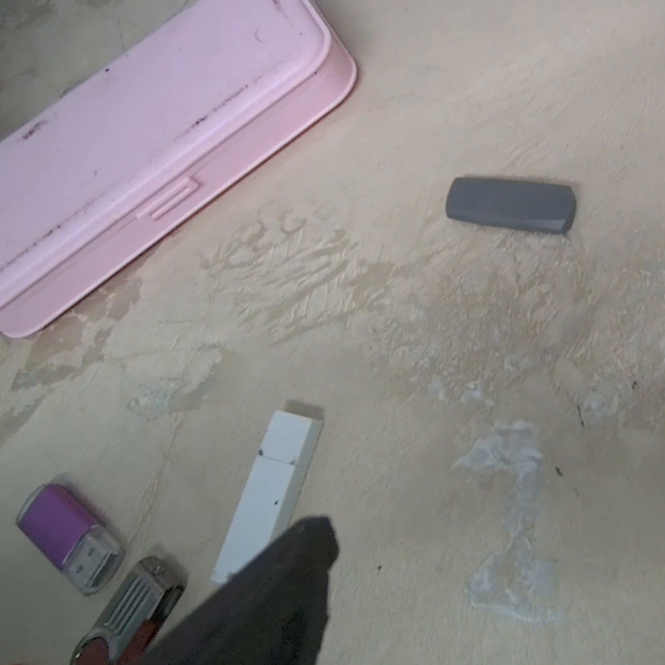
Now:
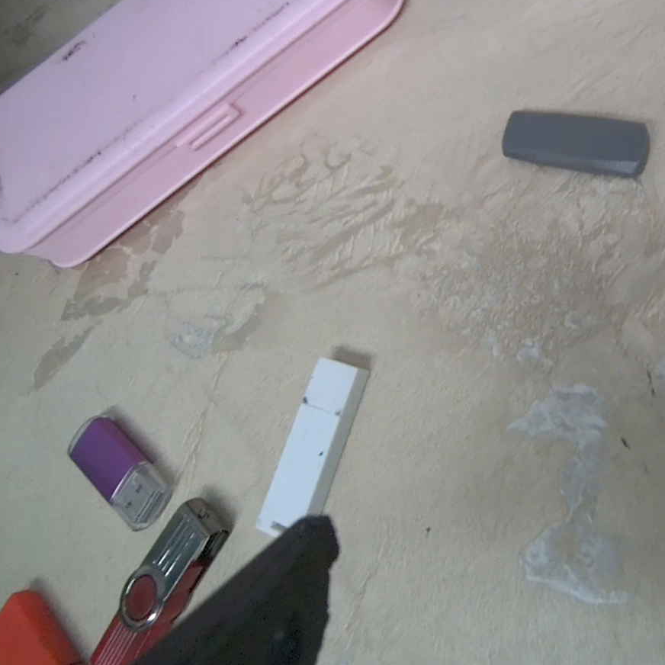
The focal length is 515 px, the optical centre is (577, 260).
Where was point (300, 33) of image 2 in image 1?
[258, 112]
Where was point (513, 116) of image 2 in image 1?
[456, 182]
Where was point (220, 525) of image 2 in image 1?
[175, 581]
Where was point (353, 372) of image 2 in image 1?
[308, 423]
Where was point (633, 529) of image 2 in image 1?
[567, 550]
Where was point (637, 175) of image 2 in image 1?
[565, 231]
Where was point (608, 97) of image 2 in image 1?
[539, 164]
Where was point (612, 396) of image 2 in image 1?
[547, 429]
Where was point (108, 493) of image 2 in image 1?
[58, 560]
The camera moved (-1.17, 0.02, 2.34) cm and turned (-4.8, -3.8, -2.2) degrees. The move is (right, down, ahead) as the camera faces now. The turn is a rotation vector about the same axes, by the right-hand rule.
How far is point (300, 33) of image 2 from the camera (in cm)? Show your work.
In image 1: (258, 112)
Lens distortion: small, but non-square pixels can throw off triangulation
Depth ≈ 21.5 cm
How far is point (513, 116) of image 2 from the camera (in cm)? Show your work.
In image 1: (456, 182)
Lens distortion: small, but non-square pixels can throw off triangulation
Depth ≈ 19.9 cm
